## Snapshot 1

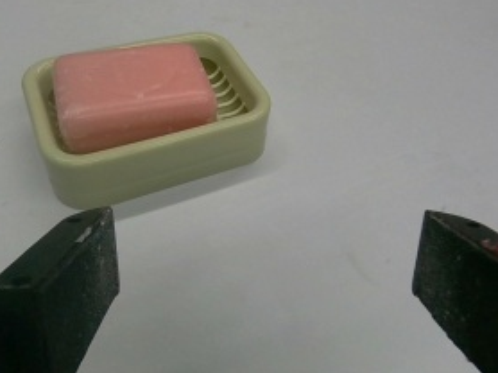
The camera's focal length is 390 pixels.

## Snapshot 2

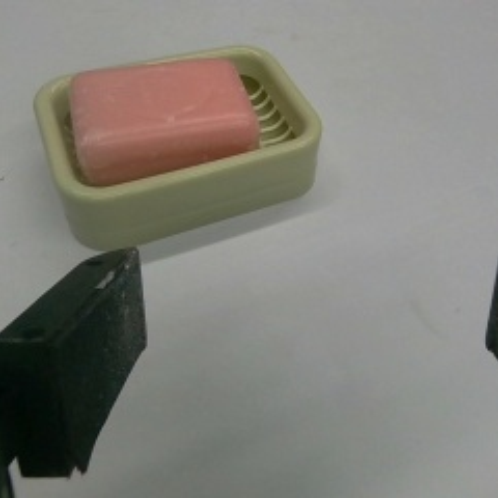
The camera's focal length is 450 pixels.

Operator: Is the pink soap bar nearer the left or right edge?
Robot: left
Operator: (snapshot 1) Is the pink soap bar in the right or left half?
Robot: left
